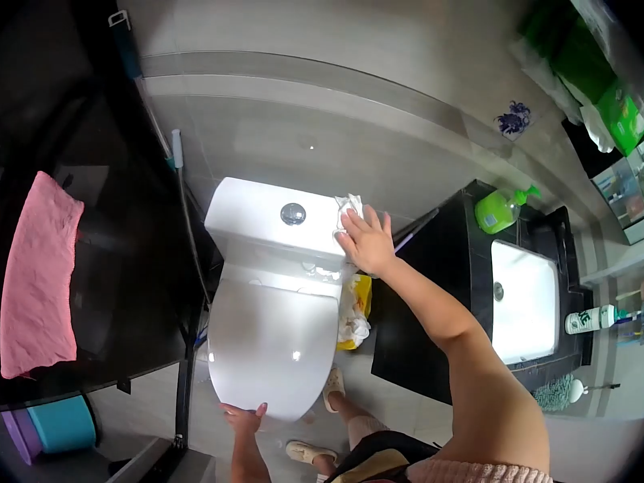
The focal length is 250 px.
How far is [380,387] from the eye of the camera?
107.5 cm

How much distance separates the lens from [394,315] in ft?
2.699

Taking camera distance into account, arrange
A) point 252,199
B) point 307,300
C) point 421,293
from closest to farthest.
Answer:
point 421,293
point 252,199
point 307,300

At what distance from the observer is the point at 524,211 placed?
509mm

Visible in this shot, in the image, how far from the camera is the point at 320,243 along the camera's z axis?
0.555m

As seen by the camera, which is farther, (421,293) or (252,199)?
(252,199)

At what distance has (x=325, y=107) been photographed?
0.362 m

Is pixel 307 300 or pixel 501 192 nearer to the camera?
pixel 501 192

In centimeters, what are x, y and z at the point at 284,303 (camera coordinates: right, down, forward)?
(-11.2, 18.8, 72.8)

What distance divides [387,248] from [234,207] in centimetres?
34.7

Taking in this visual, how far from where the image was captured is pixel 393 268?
471 millimetres

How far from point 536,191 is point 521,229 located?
0.221 m

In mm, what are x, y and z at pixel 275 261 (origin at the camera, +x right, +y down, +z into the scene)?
(-149, 64, 790)

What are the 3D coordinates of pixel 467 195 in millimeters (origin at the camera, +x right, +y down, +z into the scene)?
(344, -109, 508)

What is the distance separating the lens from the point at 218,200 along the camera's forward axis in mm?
527

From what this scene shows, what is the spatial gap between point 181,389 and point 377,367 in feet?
2.987

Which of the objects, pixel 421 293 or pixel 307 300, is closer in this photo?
pixel 421 293

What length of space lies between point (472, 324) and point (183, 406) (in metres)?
1.255

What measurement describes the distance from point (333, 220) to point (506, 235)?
0.470 metres

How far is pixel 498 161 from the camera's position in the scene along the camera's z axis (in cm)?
42.0

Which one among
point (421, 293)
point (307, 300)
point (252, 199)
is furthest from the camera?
point (307, 300)

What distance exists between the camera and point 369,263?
487 mm

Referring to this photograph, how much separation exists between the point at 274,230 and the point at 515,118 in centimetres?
54.2
